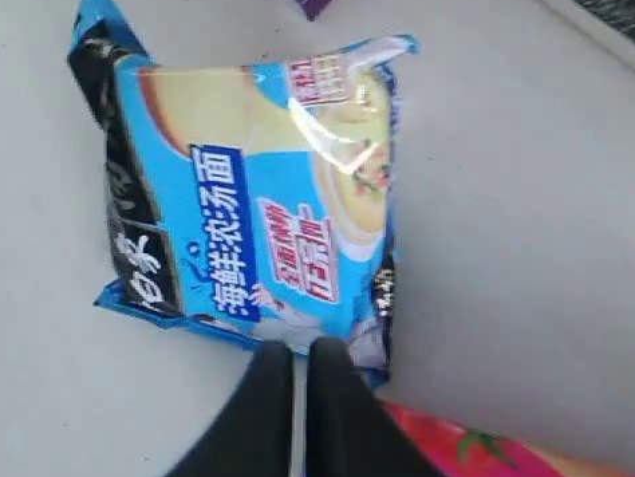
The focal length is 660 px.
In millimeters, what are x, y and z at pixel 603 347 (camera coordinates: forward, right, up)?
(279, 118, -45)

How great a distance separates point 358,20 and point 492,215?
133 millimetres

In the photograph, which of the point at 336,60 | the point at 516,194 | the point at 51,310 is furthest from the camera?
the point at 51,310

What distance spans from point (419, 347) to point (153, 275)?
0.403 feet

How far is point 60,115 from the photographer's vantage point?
0.395 meters

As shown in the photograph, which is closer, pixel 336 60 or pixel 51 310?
pixel 336 60

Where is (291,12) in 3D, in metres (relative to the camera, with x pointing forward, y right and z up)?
(0.372, -0.015, 0.129)

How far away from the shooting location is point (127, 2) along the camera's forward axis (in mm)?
405

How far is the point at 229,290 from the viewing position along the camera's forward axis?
279mm

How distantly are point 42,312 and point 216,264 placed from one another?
0.139m

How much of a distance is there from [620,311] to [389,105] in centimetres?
13.8

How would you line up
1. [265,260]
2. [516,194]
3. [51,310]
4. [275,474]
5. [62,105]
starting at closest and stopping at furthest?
[275,474]
[265,260]
[516,194]
[51,310]
[62,105]

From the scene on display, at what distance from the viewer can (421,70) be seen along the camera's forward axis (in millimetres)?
340

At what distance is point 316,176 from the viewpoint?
0.235m

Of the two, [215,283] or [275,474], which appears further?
[215,283]

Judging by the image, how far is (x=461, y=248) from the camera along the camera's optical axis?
308 mm

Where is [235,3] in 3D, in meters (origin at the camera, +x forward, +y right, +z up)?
(0.384, -0.049, 0.139)

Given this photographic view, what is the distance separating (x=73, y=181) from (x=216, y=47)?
0.113 meters

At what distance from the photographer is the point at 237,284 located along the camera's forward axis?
276 millimetres

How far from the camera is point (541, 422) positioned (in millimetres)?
277

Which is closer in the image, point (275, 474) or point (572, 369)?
point (275, 474)

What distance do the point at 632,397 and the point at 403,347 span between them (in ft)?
0.304

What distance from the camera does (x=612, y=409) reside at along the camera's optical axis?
0.272 meters
